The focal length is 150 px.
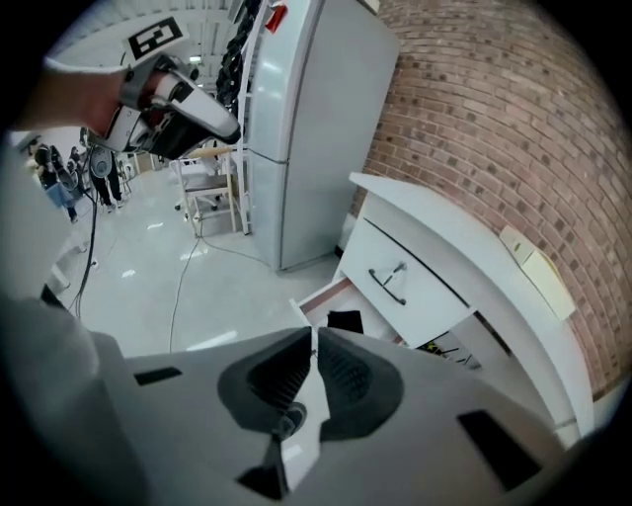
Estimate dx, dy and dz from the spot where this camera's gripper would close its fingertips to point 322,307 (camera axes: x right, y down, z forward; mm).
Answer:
(19, 149, 437)

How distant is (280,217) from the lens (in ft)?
2.362

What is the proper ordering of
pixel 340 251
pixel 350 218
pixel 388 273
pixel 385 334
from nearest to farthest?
1. pixel 388 273
2. pixel 385 334
3. pixel 350 218
4. pixel 340 251

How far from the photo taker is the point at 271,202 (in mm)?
668

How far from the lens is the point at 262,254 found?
3.503 feet

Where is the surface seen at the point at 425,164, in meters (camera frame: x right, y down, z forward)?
(0.529, -0.449, 0.585)

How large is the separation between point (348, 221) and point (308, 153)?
612 millimetres

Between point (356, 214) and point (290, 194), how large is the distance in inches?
21.88

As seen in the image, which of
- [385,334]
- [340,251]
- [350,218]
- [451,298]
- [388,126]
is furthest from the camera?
[340,251]

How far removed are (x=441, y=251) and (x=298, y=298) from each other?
807 millimetres

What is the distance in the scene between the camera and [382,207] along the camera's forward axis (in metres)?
0.302

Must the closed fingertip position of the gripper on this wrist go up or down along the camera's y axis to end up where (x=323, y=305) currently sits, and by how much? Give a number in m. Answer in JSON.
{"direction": "down", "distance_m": 0.143}

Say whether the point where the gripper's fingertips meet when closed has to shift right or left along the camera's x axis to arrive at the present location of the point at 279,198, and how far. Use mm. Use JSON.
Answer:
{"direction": "left", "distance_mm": 172}

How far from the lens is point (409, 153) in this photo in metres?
0.626

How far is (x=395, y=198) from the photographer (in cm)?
24.0

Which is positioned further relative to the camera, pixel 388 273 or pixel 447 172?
pixel 447 172

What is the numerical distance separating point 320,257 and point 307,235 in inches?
12.34

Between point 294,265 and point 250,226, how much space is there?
1.742 ft

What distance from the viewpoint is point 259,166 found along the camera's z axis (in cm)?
68.5

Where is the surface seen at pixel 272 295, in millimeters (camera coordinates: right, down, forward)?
(-289, 255, 870)

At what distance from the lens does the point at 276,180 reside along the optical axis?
573 millimetres

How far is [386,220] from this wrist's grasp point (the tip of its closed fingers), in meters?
0.278

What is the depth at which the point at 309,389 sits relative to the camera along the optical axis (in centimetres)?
53.8

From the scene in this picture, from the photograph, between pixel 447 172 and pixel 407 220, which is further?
pixel 447 172

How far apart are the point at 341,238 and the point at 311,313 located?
30.10 inches

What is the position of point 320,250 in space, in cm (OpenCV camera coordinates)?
(0.9, -2.9, 112.4)

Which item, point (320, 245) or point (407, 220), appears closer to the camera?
point (407, 220)
